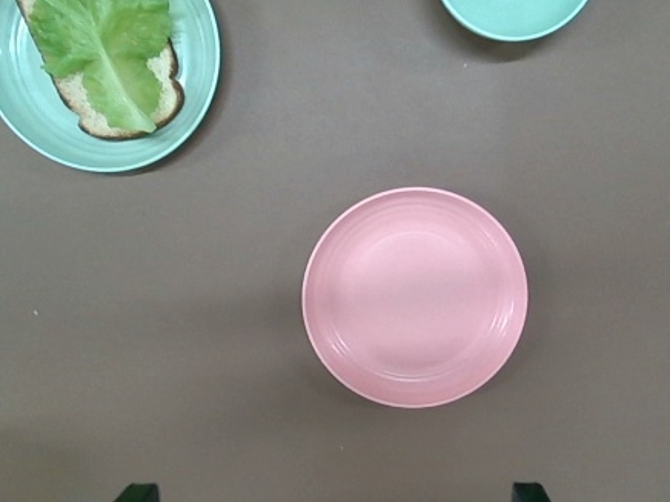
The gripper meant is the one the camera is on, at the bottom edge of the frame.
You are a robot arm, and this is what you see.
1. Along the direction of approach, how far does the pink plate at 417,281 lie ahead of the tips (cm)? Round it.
38 centimetres
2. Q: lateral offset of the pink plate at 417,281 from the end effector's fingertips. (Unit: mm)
right by 48 millimetres
